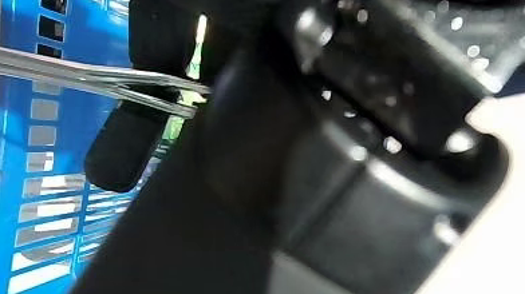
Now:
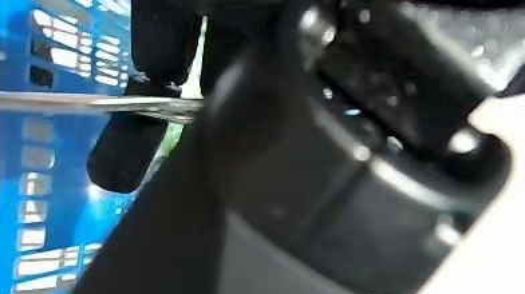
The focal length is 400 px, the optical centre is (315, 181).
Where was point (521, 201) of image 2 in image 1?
out of view
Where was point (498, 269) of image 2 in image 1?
out of view
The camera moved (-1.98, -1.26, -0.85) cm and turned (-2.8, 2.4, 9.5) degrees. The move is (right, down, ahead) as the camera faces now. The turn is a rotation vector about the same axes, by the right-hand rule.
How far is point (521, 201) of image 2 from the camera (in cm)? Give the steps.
In image 1: out of view, so can't triangulate
Depth: about 95.4 cm
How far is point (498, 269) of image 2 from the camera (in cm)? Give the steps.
In image 1: out of view, so can't triangulate
Depth: about 97.3 cm
